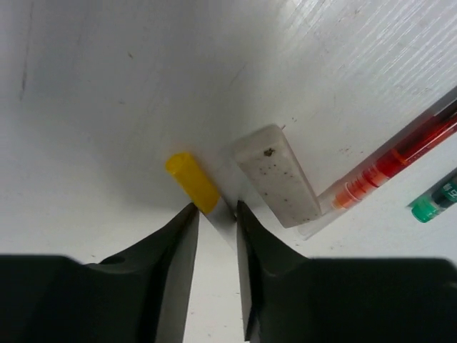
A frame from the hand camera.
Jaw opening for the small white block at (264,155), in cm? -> 2.1 cm, roughly.
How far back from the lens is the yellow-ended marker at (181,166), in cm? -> The depth is 11.9 cm.
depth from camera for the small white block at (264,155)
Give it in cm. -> Approximately 11.0 cm.
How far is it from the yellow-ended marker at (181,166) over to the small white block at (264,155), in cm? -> ~3.6 cm
